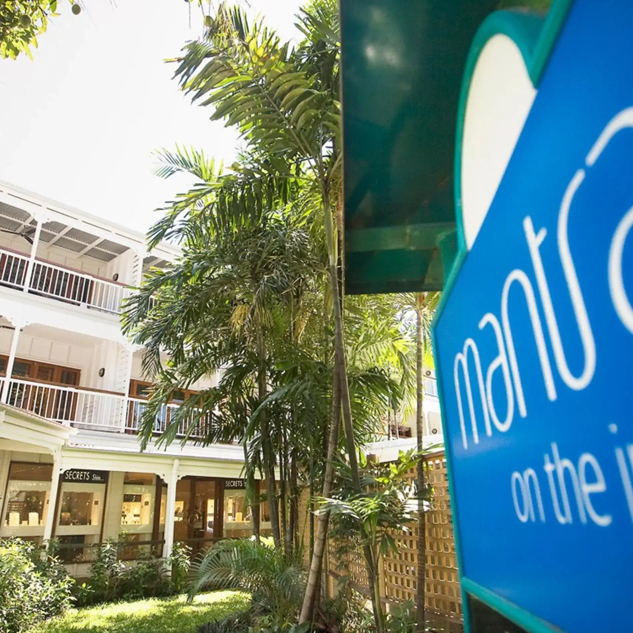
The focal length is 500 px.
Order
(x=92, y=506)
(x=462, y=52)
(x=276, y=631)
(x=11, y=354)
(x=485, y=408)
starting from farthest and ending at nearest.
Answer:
(x=92, y=506)
(x=11, y=354)
(x=276, y=631)
(x=462, y=52)
(x=485, y=408)

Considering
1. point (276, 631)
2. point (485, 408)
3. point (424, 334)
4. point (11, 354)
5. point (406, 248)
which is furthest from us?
point (11, 354)

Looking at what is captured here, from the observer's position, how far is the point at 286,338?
19.0ft

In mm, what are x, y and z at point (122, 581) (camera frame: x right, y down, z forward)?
(-3756, 5113, 9826)

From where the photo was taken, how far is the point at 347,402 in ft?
12.4

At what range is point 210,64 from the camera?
10.6ft

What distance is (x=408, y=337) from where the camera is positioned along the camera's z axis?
5.98m

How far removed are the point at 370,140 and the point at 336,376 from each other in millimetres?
2863

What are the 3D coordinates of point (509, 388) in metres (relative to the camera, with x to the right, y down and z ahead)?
(0.23, 0.08, 0.60)

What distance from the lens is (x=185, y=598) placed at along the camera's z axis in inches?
373

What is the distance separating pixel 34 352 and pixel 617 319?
1416 centimetres

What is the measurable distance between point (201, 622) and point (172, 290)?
4902 millimetres

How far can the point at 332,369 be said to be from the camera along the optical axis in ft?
15.8

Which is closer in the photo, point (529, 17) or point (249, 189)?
point (529, 17)

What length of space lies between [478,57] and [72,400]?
39.3ft

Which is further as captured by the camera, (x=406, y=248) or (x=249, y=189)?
(x=249, y=189)

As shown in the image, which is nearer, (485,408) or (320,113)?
(485,408)

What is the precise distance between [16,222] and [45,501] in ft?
21.9

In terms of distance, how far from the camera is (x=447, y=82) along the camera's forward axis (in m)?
1.01

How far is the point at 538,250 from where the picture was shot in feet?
1.66

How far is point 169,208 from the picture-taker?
17.9 ft

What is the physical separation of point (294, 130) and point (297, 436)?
2950 millimetres

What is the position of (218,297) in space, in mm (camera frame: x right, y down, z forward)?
(-1201, -234, 6097)
